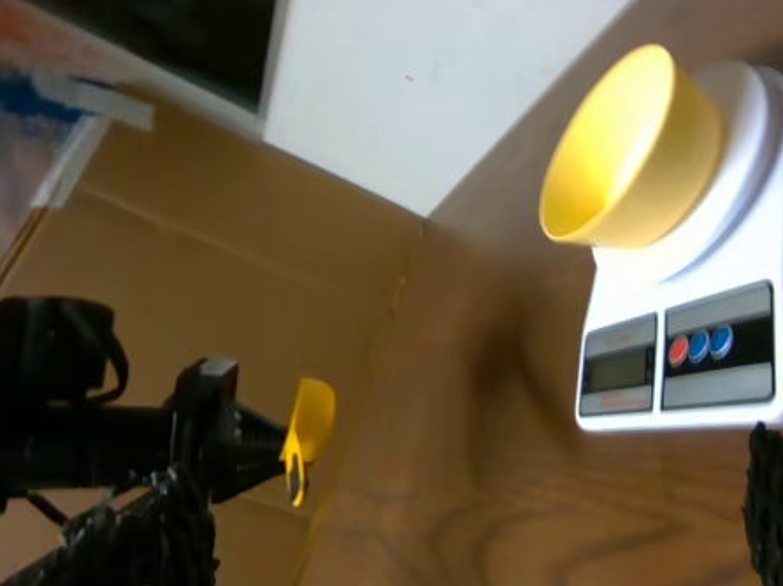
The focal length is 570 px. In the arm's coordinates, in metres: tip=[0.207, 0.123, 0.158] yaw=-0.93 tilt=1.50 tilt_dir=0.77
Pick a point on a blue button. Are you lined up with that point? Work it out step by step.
Blue button: pixel (725, 335)
Spot straight below the gripper: right of the image
Offset right in the image ≈ -0.007 m
Offset up in the image ≈ 0.156 m
Image right, in the arm's axes = (cos(yaw), sin(yaw)) = (cos(-0.93), sin(-0.93)) = (0.598, -0.802)
Image up, in the arm's axes = (-sin(yaw), cos(yaw)) = (0.802, 0.598)
Move = offset right · image right + offset up · image up = -0.007 · (0.598, -0.802) + 0.156 · (0.802, 0.598) = (0.121, 0.099) m
New position = tip + move = (0.207, 0.123) + (0.121, 0.099) = (0.328, 0.222) m
Distance to move = √(0.121² + 0.099²) = 0.156 m
Lined up (within 0.02 m)? 0.156 ≥ 0.02, so no
